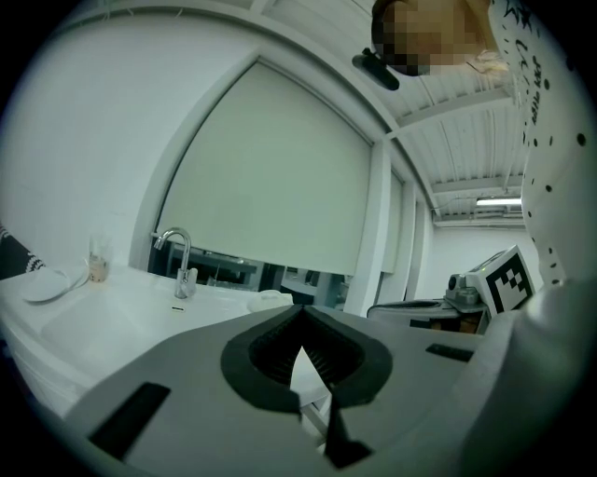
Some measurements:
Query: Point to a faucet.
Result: (182,283)
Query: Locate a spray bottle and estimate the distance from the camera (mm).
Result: No spray bottle visible.
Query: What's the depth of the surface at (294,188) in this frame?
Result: Approx. 893 millimeters.
